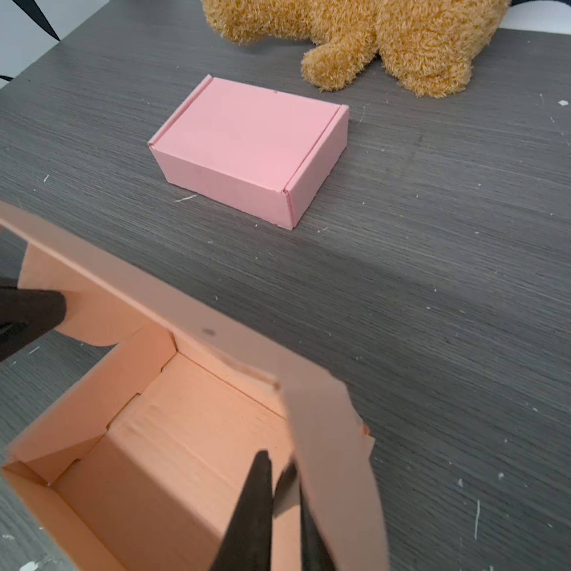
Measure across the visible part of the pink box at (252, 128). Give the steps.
Actual size ≈ 10.9 cm
Edge pixels: (223, 202), (268, 89)
Apparent size = sqrt((268 - 223)^2 + (202 - 89)^2) = 122 px
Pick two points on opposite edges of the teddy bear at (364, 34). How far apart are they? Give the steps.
Actual size ≈ 28.0 cm
Edge pixels: (220, 34), (492, 34)
Apparent size = 492 - 220 = 272 px
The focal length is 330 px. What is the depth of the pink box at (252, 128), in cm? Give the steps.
Depth = focal length * actual size / apparent size = 330 * 10.9 / 122 = 29.5 cm
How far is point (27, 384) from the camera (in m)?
0.258
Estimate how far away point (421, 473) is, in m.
0.187
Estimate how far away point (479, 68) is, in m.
0.344
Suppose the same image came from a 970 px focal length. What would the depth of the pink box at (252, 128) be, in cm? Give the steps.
Depth = focal length * actual size / apparent size = 970 * 10.9 / 122 = 86.7 cm
